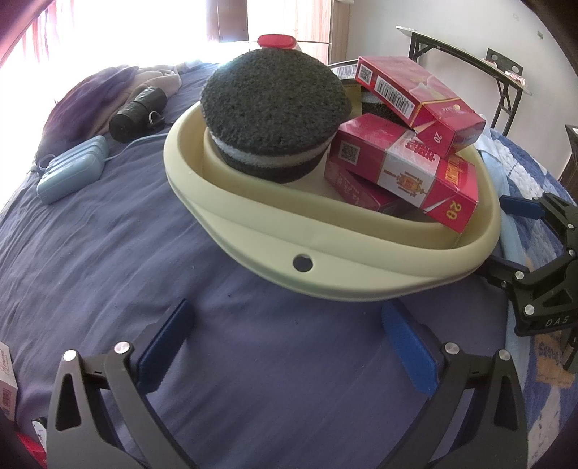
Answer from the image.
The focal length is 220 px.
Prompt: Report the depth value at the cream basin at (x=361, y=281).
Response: ~0.066 m

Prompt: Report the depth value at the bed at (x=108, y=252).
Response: ~0.134 m

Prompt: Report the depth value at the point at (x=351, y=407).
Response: ~0.084 m

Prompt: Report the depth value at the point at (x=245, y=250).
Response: ~0.071 m

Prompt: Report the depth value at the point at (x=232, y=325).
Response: ~0.111 m

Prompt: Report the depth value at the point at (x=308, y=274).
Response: ~0.067 m

